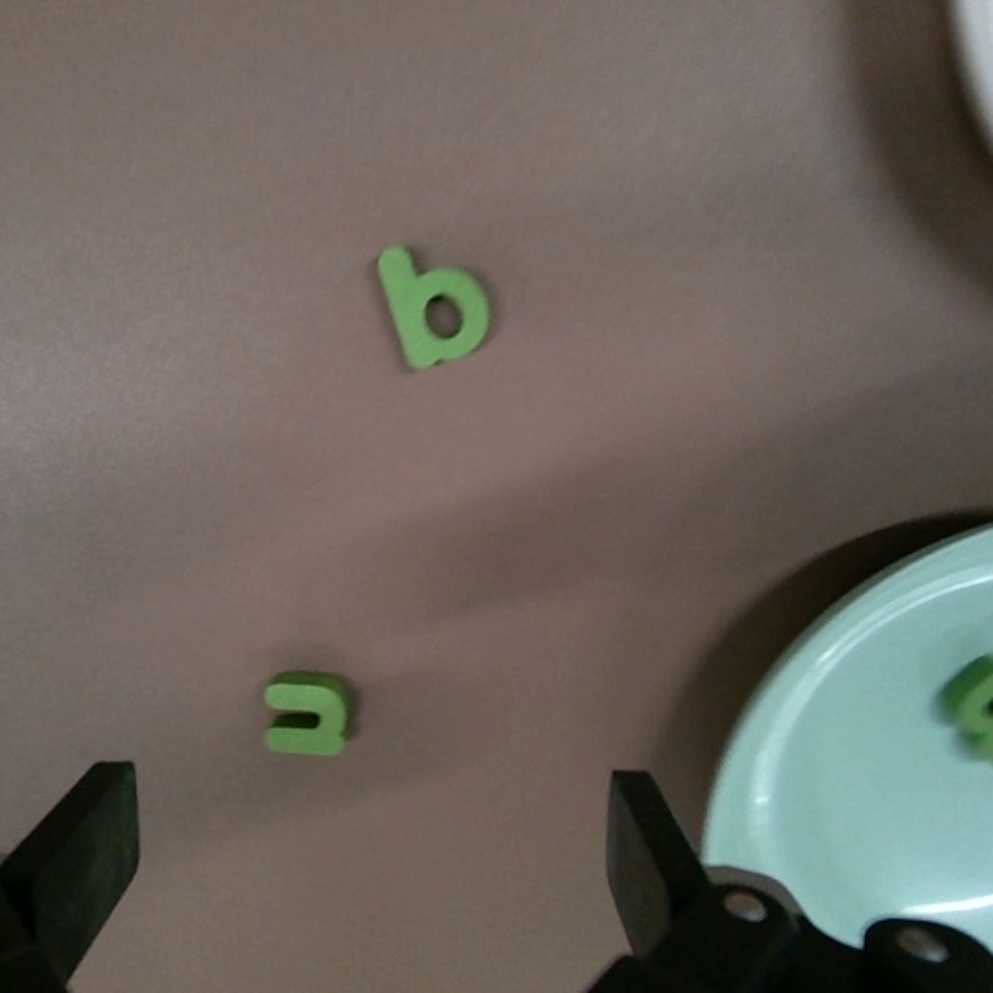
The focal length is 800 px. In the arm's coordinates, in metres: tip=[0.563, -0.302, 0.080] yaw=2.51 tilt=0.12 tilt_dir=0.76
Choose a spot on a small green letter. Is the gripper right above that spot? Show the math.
Small green letter: pixel (410, 288)
Going straight down, the gripper lands at: (396, 653)
Gap right in the picture ≈ 0.006 m
Gap up in the picture ≈ 0.106 m
Picture right, in the arm's axes = (cos(yaw), sin(yaw)) = (cos(2.51), sin(2.51)) = (-0.807, 0.590)
Picture up, in the arm's axes = (-sin(yaw), cos(yaw)) = (-0.590, -0.807)
Move = gap right × picture right + gap up × picture up = 0.006 × (-0.807, 0.590) + 0.106 × (-0.590, -0.807) = (-0.067, -0.082) m
Goal = tip + move = (0.563, -0.302) + (-0.067, -0.082) = (0.496, -0.384) m
Length of the move = √((-0.067)² + (-0.082)²) = 0.106 m
Lined up (within 0.02 m)? 0.106 ≥ 0.02, so no
